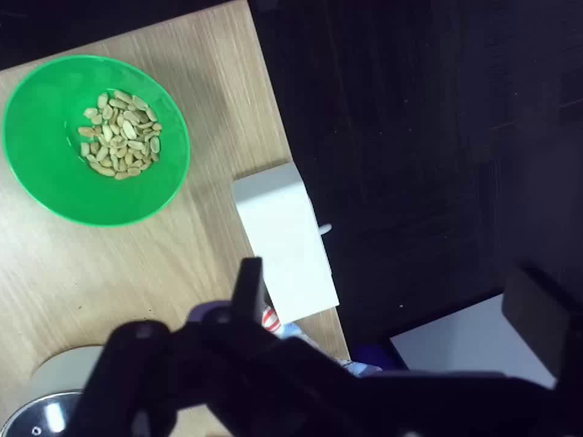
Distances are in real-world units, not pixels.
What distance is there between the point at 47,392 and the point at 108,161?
0.836ft

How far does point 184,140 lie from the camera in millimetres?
421

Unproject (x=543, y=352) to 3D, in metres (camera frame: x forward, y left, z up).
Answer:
(0.132, -0.076, -0.041)

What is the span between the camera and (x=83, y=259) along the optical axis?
516mm

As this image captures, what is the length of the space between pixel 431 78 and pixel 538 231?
2.372ft

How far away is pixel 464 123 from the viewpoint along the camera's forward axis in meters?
1.365

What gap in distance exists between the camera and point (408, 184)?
1.413 metres

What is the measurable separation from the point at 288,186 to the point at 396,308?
1238mm

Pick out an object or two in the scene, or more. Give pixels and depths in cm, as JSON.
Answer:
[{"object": "lid", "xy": [40, 416], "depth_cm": 47.9}]

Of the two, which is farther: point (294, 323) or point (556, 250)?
point (556, 250)

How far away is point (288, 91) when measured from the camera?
1.236 meters

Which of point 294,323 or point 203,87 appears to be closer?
point 203,87

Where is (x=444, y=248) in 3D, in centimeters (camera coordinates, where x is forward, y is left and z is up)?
(153.1, -53.0, -10.4)

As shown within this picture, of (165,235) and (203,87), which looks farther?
(165,235)

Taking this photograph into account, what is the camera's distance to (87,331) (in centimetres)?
55.4

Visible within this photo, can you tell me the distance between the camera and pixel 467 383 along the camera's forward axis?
0.093 m

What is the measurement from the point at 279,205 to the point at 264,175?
4.2cm

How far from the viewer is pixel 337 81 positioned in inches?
49.08
